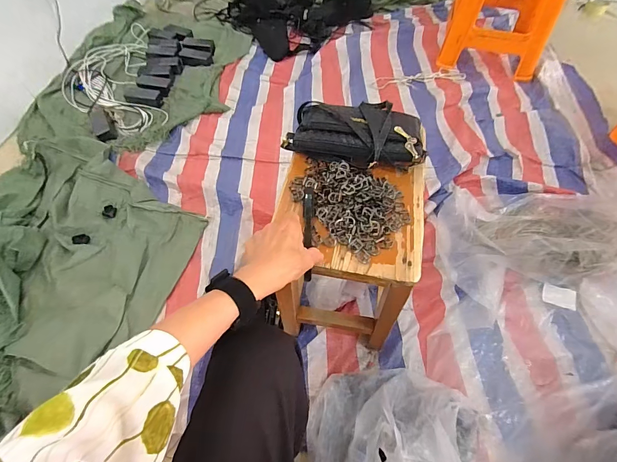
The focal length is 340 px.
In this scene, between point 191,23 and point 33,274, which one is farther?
point 191,23

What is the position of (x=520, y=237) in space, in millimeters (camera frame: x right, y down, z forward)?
(550, 16, 875)

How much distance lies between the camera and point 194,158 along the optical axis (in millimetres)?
1134

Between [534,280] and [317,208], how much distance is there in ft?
2.237

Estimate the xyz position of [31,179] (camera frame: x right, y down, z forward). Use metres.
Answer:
(-0.810, -0.151, 0.988)

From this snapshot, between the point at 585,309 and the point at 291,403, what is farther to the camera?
the point at 585,309

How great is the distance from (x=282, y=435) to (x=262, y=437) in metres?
0.020

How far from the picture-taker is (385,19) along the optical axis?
1.565 metres

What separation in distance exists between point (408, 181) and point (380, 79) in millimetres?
981

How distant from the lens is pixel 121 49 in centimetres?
144.8

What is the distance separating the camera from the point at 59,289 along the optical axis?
84.0 cm

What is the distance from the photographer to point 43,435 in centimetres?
20.1

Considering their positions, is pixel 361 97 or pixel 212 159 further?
pixel 361 97

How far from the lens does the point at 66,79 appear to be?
132.6 cm

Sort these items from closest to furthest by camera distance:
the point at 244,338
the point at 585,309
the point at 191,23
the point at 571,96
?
1. the point at 244,338
2. the point at 585,309
3. the point at 571,96
4. the point at 191,23

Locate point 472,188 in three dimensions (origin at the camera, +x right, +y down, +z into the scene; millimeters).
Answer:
(497, -128, 1021)

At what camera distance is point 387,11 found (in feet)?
5.300

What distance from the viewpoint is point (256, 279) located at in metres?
0.345

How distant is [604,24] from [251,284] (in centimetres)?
215.2

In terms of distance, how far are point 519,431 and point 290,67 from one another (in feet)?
4.594

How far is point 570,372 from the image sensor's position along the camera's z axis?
2.493 ft

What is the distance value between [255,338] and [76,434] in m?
0.163

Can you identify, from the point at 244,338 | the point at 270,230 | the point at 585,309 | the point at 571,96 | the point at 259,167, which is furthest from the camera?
the point at 571,96
